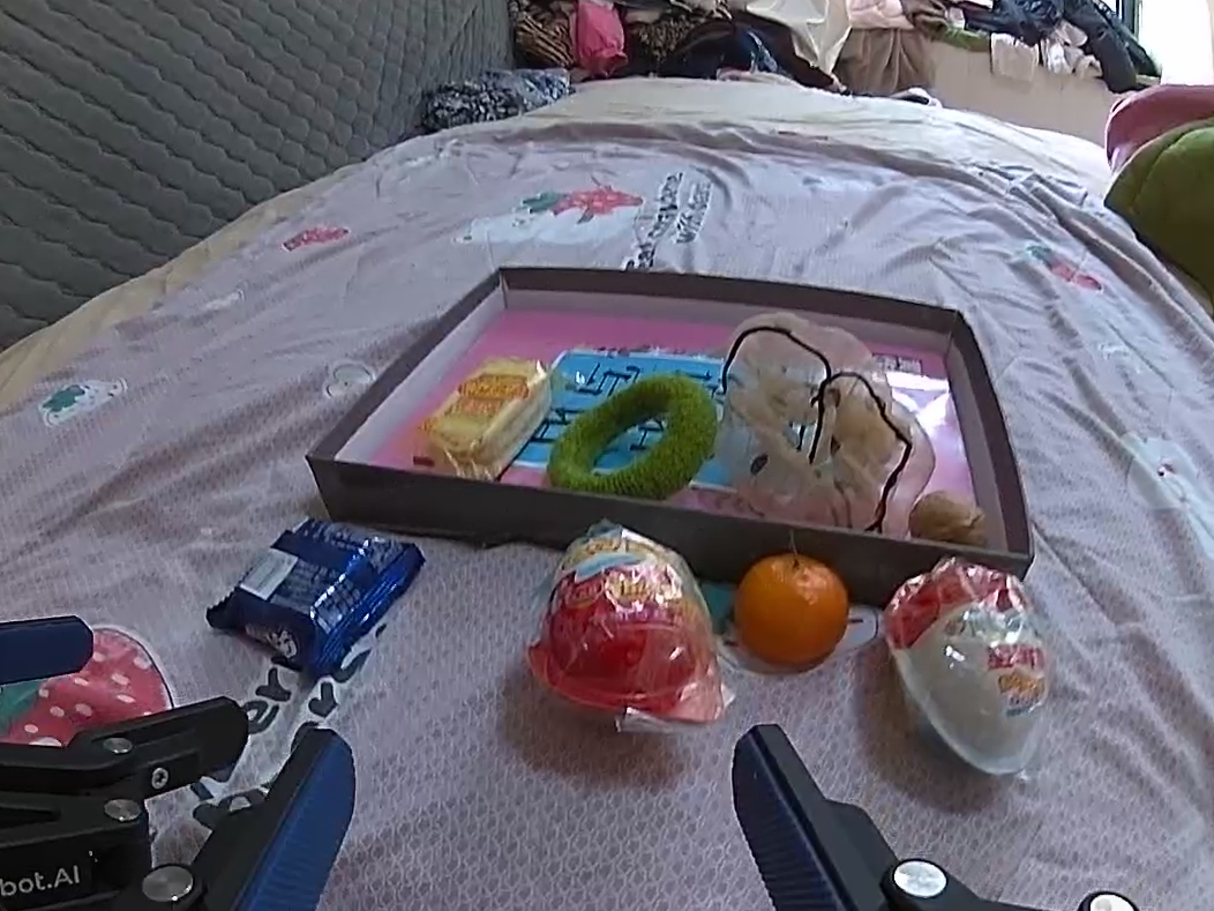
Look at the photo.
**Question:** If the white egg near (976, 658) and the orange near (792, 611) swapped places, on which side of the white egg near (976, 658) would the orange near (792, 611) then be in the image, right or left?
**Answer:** Right

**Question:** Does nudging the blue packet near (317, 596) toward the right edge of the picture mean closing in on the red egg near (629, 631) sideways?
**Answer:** Yes

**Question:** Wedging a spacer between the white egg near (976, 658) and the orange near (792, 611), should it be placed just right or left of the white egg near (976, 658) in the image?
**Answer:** Left

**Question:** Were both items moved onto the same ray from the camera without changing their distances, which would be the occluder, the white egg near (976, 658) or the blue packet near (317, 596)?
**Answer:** The white egg

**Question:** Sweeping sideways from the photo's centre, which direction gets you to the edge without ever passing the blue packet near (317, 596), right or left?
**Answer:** Right

